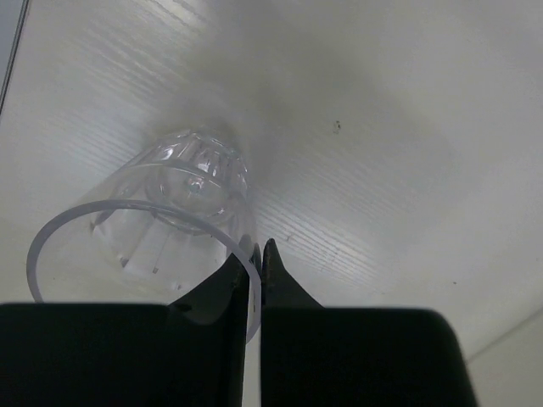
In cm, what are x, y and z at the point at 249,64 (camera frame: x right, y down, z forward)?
(-1.1, -7.1, 16.6)

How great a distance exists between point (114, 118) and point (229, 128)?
0.195ft

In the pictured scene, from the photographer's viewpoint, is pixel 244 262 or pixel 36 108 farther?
pixel 36 108

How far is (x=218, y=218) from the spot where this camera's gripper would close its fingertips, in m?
0.054

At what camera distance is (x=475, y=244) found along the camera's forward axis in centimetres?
24.6

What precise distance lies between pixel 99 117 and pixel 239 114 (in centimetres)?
7.2

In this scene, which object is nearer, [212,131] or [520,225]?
[212,131]

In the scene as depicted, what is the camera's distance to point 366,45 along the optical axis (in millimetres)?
166

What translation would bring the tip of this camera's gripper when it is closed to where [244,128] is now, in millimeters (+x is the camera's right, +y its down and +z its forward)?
(-9, -59, 33)

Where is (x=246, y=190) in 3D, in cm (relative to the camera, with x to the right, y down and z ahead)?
(-1.5, -1.0, 20.1)

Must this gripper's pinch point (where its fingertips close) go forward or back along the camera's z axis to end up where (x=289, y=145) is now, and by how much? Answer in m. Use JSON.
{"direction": "forward", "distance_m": 0.041}

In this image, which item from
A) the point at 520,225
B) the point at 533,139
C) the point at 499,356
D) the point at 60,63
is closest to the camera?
the point at 60,63

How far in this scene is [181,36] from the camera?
156 millimetres

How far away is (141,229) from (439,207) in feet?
0.640

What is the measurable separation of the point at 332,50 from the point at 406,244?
0.144m

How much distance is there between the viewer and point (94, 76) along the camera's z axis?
161 millimetres

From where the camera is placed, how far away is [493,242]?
0.247m

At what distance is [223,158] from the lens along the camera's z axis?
0.616 ft

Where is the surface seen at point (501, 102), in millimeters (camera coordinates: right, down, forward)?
(132, -60, 189)

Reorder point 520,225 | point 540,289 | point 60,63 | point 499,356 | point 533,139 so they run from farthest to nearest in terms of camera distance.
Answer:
point 499,356, point 540,289, point 520,225, point 533,139, point 60,63

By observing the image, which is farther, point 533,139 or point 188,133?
point 533,139

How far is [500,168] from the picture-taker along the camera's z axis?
0.699ft

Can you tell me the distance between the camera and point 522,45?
0.174 metres

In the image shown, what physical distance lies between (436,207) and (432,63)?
9.5cm

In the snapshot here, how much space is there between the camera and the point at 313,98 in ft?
0.583

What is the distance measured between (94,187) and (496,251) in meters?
0.285

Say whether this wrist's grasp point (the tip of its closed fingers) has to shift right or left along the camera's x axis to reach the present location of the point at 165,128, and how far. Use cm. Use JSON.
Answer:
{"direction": "left", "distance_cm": 5.1}
